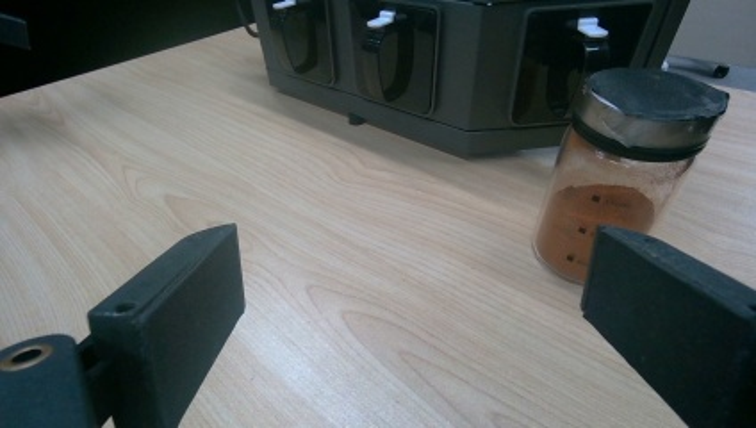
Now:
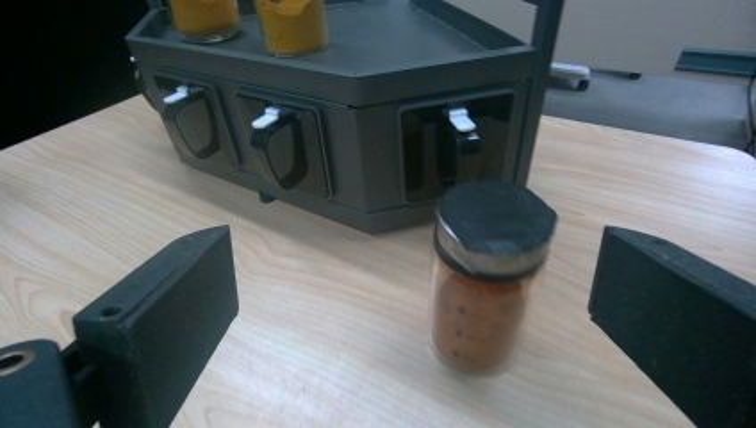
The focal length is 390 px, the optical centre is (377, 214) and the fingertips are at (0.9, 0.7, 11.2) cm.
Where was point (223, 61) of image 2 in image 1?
out of view
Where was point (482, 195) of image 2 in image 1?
[635, 77]
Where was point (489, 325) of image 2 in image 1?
[622, 216]
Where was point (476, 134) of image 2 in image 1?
[607, 44]
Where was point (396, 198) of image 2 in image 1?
[502, 118]
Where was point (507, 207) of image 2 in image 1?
[665, 87]
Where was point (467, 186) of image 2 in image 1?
[615, 71]
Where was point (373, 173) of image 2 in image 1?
[482, 85]
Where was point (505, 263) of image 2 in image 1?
[668, 132]
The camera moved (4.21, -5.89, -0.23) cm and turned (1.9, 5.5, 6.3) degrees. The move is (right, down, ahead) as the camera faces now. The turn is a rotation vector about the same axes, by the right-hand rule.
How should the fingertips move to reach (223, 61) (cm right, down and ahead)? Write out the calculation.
Match in image 1: out of view, so can't triangulate
Estimated depth ≈ 30.5 cm
Right of the camera = (x − centre x) × depth ÷ focal length = (223 − 377) × 30.5 ÷ 390 = -12.0 cm
Down from the camera = (y − centre y) × depth ÷ focal length = (61 − 214) × 30.5 ÷ 390 = -12.0 cm
Offset = (right, down, depth) − fingertips = (-12.0, -12.0, 30.5) − (0.9, 0.7, 11.2) = (-12.9, -12.7, 19.3) cm
Is that point where the fingertips would close? no
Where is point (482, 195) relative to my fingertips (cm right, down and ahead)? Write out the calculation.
Match in image 1: (635, 77)
Lens distortion: small
With the camera's turn undone = (635, 77) rotated by (-1.9, -5.5, -6.3) degrees = (567, 75)
Shift in y = 75 − 195 = -120 px
Pixels from centre = 75 − 214 = -139 px
Depth = (focal length × move down − pixels from centre × move ahead) ÷ shift = (390 × (-5.89) − (-139) × (-0.23)) ÷ (-120) = (-2297.1 − 31.97) ÷ (-120) = -2329.07 ÷ (-120) = 19.4 cm
Right of the camera = (x − centre x) × depth ÷ focal length = (482 − 377) × 19.4 ÷ 390 = 5.2 cm
Down from the camera = (y − centre y) × depth ÷ focal length = (195 − 214) × 19.4 ÷ 390 = -0.9 cm
Offset = (right, down, depth) − fingertips = (5.2, -0.9, 19.4) − (0.9, 0.7, 11.2) = (4.3, -1.6, 8.2) cm
Is that point where the fingertips would close? no
